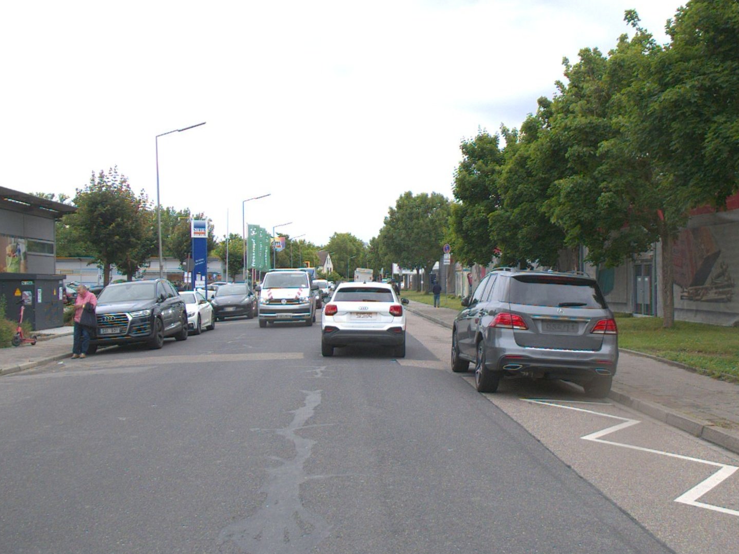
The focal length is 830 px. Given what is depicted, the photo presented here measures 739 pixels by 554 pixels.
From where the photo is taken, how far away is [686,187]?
1585 cm

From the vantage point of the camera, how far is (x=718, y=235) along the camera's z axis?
25.2 metres

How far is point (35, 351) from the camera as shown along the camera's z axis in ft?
68.7

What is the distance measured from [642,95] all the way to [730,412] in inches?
329

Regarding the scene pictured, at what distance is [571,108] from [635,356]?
372 inches

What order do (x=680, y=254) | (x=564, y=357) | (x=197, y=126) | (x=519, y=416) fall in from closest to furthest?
(x=519, y=416) < (x=564, y=357) < (x=680, y=254) < (x=197, y=126)

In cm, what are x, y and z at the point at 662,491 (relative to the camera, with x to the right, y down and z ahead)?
(225, 157, 632)

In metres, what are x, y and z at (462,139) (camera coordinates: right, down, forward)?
(4.89, -6.91, 43.84)

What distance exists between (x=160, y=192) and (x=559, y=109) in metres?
21.9

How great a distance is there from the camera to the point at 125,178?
1485 inches

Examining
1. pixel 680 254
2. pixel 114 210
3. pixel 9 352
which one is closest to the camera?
pixel 9 352

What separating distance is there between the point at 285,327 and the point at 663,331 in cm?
1258

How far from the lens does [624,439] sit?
8.64 metres

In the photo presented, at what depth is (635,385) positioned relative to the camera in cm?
1266

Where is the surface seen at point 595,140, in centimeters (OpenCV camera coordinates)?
(641, -369, 2350)

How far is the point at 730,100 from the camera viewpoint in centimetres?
1695

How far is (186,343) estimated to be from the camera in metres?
22.5

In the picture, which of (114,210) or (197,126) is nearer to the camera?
(114,210)

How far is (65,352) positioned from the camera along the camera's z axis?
2077cm

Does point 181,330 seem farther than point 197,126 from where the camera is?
No

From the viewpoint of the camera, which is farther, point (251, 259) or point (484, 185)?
point (251, 259)

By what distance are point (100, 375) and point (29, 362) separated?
4279 millimetres

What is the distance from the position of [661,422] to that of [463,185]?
33.2 meters
